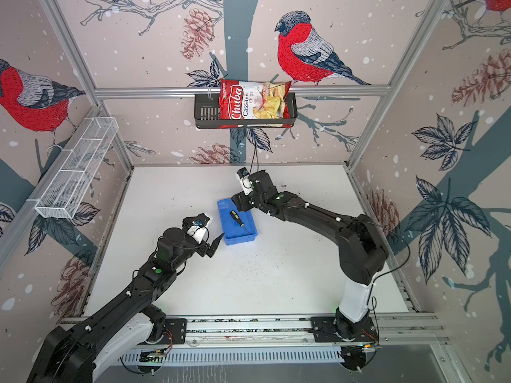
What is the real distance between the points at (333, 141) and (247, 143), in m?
0.432
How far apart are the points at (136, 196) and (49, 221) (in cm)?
41.8
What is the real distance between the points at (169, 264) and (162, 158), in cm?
75.7
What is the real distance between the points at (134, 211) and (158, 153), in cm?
33.6
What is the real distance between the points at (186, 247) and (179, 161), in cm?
67.9
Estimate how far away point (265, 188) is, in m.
0.706
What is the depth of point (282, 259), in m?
0.910
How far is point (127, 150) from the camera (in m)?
1.200
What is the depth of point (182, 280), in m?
0.854
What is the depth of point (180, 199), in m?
1.089
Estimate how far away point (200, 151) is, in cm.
121.6
